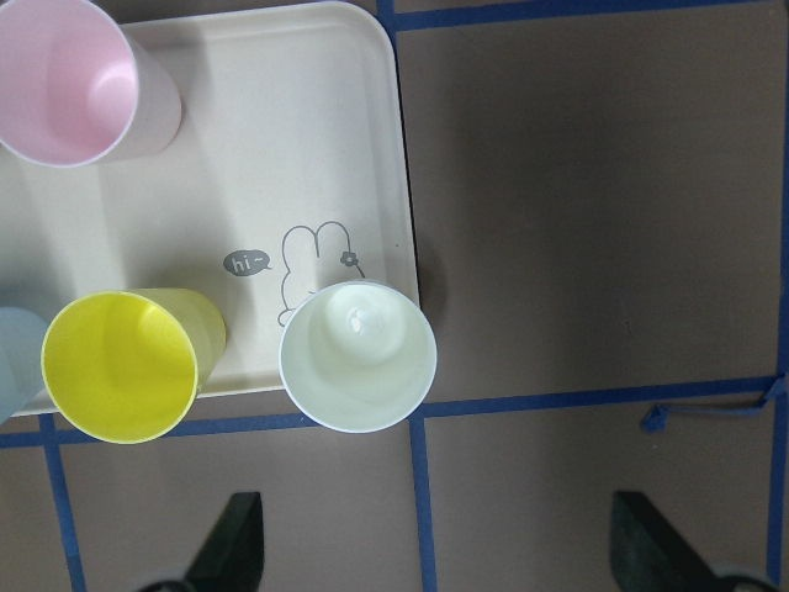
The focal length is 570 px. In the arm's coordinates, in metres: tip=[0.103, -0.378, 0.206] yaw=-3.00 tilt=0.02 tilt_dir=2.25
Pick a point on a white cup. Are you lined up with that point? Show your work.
White cup: at (358, 345)
Going straight down, the gripper lands at: (422, 382)
Offset right in the picture ≈ -0.036 m
Offset up in the picture ≈ 0.001 m
Picture right, in the arm's axes = (cos(yaw), sin(yaw)) = (cos(-3.00), sin(-3.00)) = (-0.990, -0.141)
Picture up, in the arm's axes = (-sin(yaw), cos(yaw)) = (0.141, -0.990)
Move = offset right × picture right + offset up × picture up = -0.036 × (-0.990, -0.141) + 0.001 × (0.141, -0.990) = (0.036, 0.004) m
Target = tip + move = (0.103, -0.378) + (0.036, 0.004) = (0.139, -0.374) m
Distance to move = √(0.036² + 0.004²) = 0.036 m
Lined up (within 0.02 m)? 0.036 ≥ 0.02, so no
